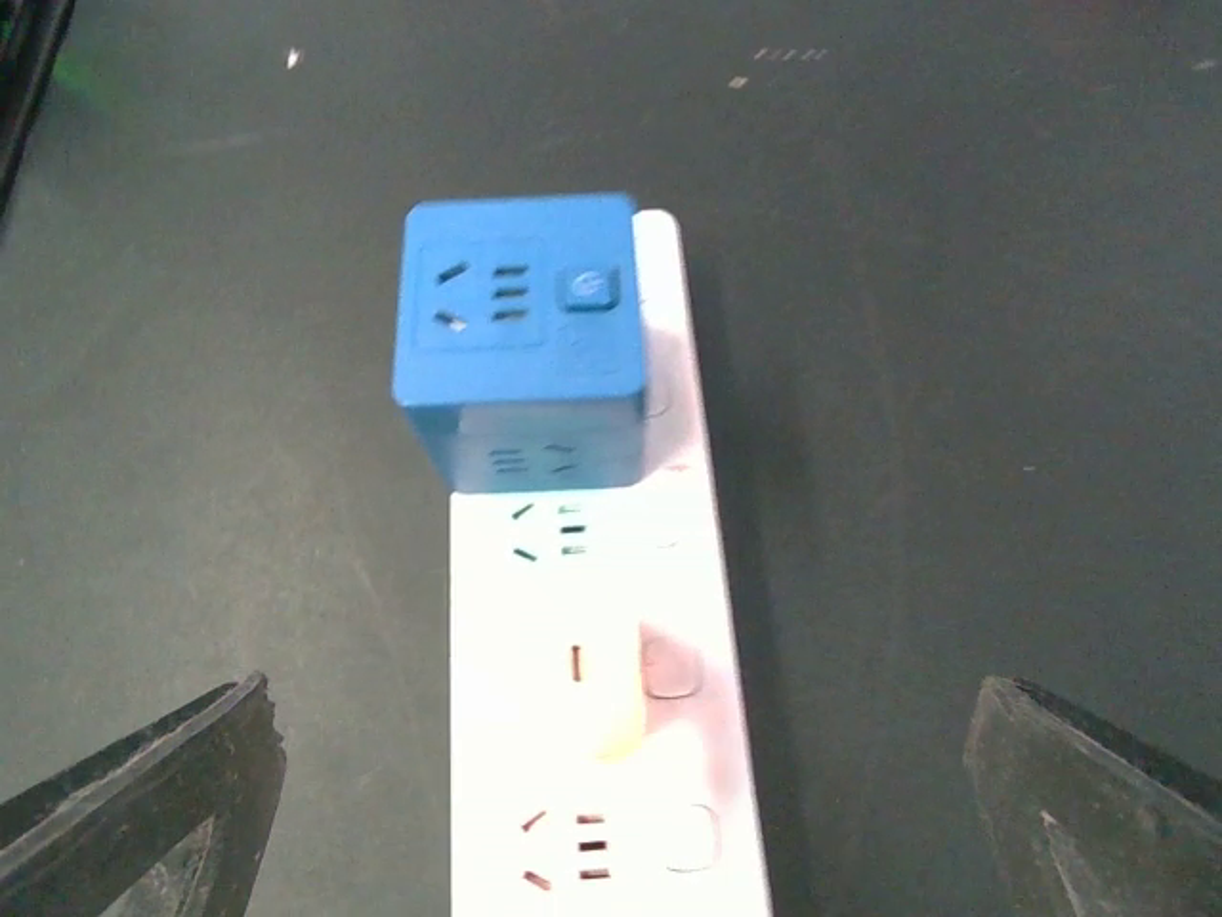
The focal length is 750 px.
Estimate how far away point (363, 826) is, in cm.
21.6
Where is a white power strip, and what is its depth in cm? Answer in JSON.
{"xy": [604, 788], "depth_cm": 19.1}
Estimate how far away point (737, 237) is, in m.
0.29
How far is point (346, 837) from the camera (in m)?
0.21
